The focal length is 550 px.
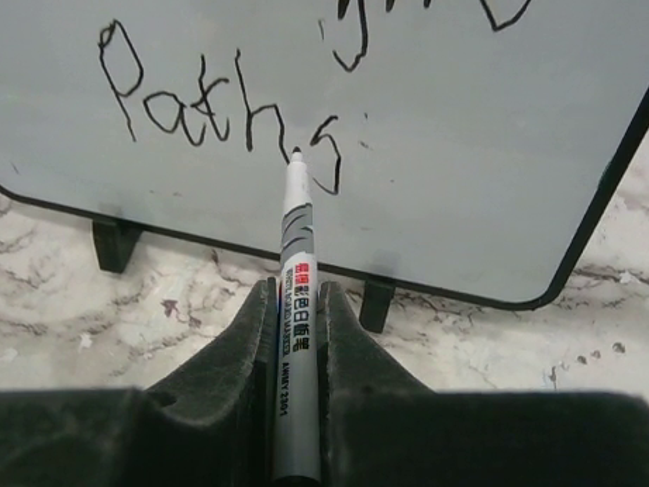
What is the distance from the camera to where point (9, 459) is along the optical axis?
0.03 m

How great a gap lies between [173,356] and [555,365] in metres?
0.19

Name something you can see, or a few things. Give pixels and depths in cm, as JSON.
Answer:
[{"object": "marker", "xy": [294, 241], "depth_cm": 15.6}]

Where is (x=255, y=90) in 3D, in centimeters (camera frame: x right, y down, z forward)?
(-2.6, -5.7, 20.3)

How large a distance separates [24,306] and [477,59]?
259 mm

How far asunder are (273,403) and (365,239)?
15.1 centimetres

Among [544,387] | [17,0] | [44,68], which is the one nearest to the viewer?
[17,0]

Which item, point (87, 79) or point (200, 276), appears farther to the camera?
point (200, 276)

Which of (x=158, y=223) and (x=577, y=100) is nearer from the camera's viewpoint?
(x=577, y=100)

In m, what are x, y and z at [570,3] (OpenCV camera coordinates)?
(0.069, -0.068, 0.151)

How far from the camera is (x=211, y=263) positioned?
0.30 meters

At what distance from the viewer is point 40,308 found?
0.964 ft

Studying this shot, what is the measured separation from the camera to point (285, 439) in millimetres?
98

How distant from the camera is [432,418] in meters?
0.03

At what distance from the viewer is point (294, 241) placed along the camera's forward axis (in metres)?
0.16

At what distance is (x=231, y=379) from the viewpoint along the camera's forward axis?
0.09 meters

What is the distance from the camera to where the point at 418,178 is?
21.3 cm

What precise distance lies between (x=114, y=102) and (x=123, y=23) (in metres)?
0.04
